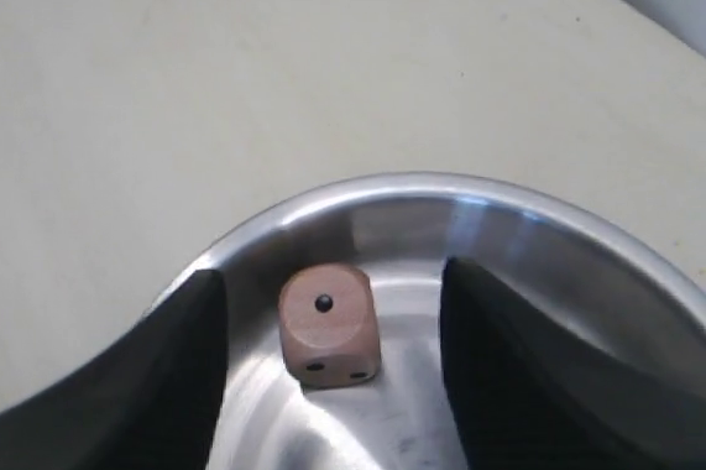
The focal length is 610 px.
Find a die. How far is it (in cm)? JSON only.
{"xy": [325, 304], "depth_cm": 18.6}
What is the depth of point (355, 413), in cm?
19.8
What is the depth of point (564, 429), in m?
0.064
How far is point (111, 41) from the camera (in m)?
0.296
